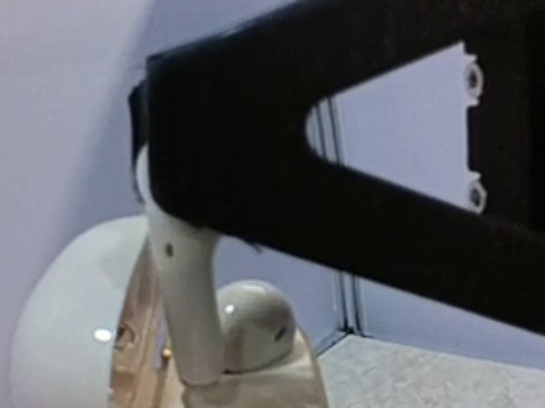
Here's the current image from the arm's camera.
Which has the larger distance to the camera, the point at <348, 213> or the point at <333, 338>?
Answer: The point at <333, 338>
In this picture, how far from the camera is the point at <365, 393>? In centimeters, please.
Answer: Approximately 82.2 cm
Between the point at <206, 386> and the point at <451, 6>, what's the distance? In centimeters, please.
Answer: Approximately 5.0 cm
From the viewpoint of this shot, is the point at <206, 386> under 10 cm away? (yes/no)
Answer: Yes
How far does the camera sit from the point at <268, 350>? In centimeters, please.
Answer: Approximately 8.0 cm
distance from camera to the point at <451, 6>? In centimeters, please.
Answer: Approximately 6.2 cm
